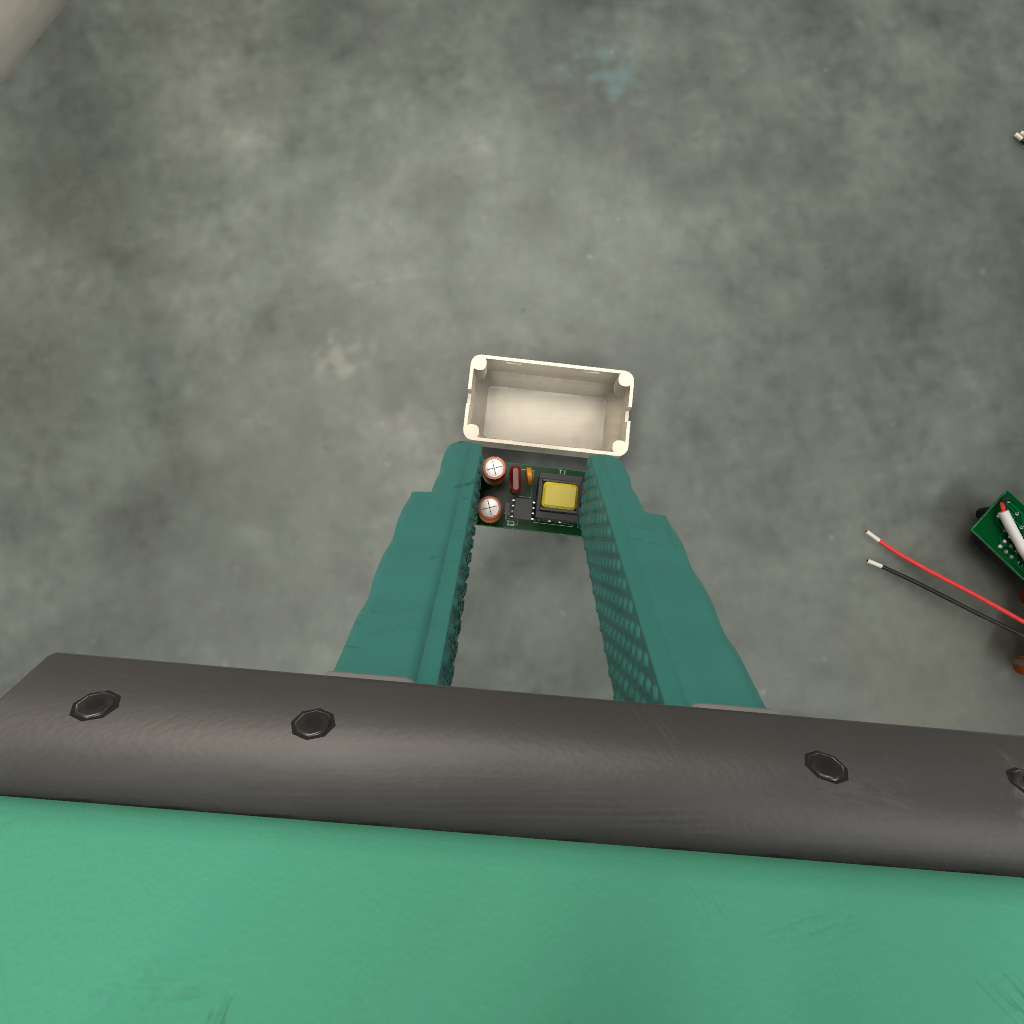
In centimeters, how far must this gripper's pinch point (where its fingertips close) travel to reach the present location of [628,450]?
8.0

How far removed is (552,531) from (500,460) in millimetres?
33

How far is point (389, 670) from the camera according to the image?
9.6 centimetres

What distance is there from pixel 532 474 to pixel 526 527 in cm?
1.9

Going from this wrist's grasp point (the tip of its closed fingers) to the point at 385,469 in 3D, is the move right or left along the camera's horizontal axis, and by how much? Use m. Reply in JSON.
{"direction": "left", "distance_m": 0.061}

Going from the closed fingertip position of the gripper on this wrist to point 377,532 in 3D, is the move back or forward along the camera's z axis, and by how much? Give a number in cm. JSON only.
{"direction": "forward", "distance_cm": 5.8}

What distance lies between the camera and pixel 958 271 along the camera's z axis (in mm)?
286

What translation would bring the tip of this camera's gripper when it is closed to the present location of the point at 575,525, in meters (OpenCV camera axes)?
(0.016, 0.015, 0.014)

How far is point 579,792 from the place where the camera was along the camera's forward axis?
65 mm

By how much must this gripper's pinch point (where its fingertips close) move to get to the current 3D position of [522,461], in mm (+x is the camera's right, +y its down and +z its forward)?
(-2, -12, 63)

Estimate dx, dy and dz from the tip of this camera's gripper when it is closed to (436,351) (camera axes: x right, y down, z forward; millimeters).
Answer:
(-40, -60, 67)

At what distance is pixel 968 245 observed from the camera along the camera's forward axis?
0.287m

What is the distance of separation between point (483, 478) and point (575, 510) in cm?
3.5

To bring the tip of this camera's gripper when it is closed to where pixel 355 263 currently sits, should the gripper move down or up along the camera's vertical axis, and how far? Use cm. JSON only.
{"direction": "up", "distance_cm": 10.0}

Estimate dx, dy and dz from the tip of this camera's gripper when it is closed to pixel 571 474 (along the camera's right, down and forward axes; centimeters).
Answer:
(1.5, -0.4, 1.5)

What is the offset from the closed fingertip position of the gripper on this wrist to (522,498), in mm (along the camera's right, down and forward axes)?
(-3, 5, 10)

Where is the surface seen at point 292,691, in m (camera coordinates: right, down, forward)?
(-0.026, 0.021, 0.075)

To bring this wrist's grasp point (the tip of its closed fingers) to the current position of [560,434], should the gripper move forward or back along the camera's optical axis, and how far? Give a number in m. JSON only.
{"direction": "forward", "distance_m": 0.063}

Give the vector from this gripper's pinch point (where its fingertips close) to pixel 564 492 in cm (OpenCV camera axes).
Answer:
(1.1, 0.3, -0.1)

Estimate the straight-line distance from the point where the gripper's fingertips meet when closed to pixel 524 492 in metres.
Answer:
0.015
